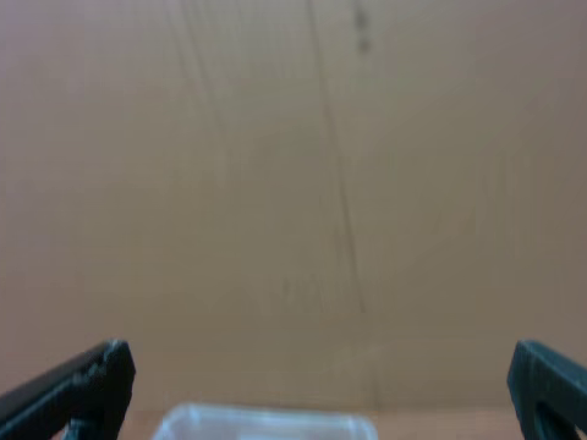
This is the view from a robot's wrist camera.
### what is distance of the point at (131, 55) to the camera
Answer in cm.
45.2 centimeters

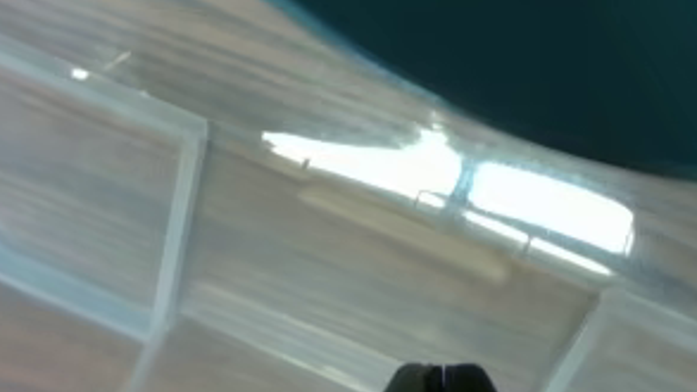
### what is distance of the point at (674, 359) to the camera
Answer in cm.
18.2 centimeters

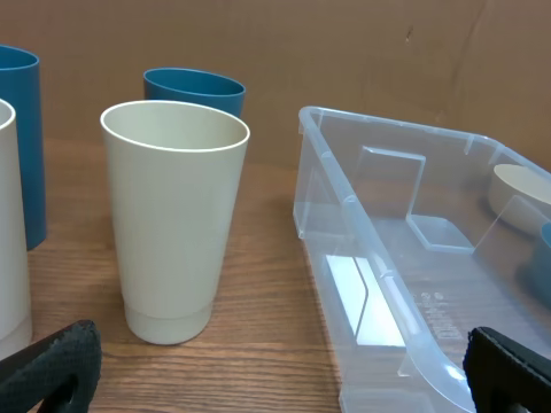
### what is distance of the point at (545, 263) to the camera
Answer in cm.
38.5 centimeters

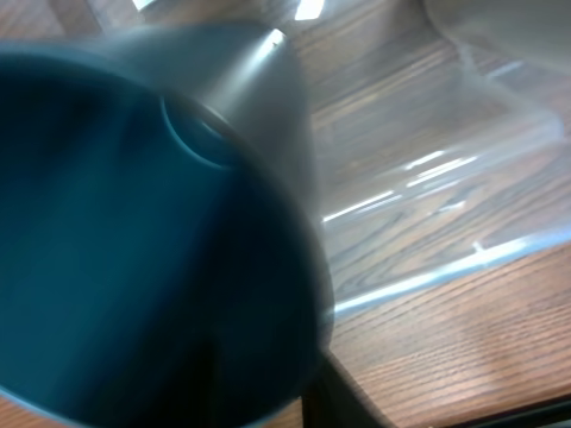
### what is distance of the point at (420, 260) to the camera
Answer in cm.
26.7 centimeters

